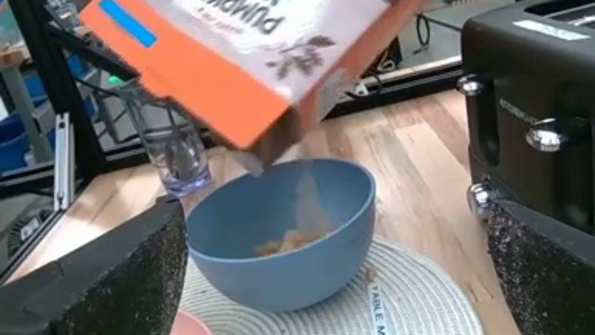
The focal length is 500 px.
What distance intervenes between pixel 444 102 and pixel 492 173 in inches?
15.37

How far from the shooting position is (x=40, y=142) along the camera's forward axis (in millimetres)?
2316

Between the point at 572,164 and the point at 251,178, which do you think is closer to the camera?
the point at 572,164

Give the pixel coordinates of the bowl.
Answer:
[286,240]

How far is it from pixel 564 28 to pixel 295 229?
25.5 centimetres

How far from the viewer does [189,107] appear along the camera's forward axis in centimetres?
35.2

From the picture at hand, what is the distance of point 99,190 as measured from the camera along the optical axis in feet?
2.386

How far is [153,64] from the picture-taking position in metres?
0.372

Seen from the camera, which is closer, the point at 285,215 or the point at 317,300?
the point at 317,300

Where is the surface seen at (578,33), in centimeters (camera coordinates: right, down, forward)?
(15.4, -7.4, 27.1)

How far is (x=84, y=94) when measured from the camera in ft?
2.481

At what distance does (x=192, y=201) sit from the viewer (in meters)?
0.611

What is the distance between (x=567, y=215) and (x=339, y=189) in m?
0.190

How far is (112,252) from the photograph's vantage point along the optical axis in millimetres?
77

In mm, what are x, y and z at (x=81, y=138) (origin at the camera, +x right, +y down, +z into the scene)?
(-335, -46, 764)

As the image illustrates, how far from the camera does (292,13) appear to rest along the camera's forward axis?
1.221 ft

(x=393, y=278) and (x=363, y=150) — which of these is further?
(x=363, y=150)

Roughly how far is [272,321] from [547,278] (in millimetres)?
302
